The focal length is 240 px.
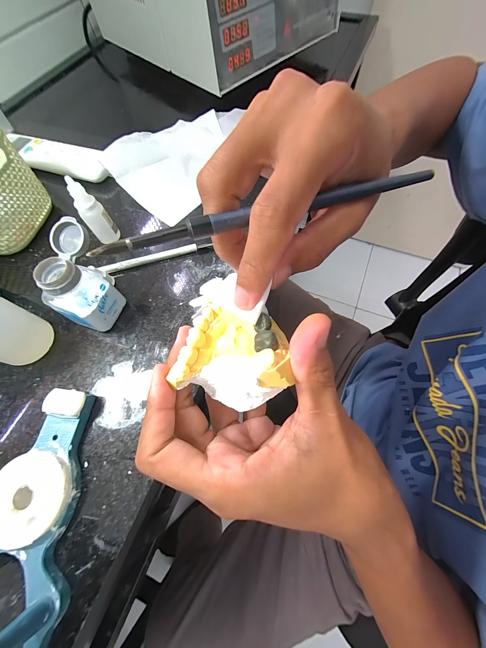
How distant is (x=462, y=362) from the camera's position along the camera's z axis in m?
0.21

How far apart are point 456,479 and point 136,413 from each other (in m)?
0.29

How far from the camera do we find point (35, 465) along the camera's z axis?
0.578ft

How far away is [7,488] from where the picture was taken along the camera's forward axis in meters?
0.17

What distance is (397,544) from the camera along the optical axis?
12.2cm

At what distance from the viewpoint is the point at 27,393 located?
211 mm

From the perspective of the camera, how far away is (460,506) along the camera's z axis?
0.21 metres

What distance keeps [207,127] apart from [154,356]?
1.264 feet

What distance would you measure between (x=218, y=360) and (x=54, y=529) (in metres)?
0.17

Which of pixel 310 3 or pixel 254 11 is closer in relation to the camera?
pixel 254 11

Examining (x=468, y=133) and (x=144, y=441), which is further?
(x=468, y=133)

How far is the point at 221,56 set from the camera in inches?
13.95

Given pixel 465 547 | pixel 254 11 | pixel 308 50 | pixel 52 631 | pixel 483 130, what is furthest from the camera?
pixel 308 50

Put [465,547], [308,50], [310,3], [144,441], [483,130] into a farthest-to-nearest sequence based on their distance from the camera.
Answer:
[308,50]
[310,3]
[483,130]
[465,547]
[144,441]

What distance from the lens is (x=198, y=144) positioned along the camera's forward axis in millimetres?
360

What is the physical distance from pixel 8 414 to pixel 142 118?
2.239 feet

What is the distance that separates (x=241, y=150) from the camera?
0.10m

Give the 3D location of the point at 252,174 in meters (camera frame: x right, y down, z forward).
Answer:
(0.004, -0.066, 0.104)

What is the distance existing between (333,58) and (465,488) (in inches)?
28.71

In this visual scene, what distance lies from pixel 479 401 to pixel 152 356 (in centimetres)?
29.2

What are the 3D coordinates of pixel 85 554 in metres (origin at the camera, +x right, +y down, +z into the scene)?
(-0.109, 0.159, 0.164)

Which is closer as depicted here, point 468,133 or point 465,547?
point 465,547

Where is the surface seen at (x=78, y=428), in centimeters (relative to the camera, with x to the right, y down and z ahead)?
(-13.2, 8.4, 19.1)
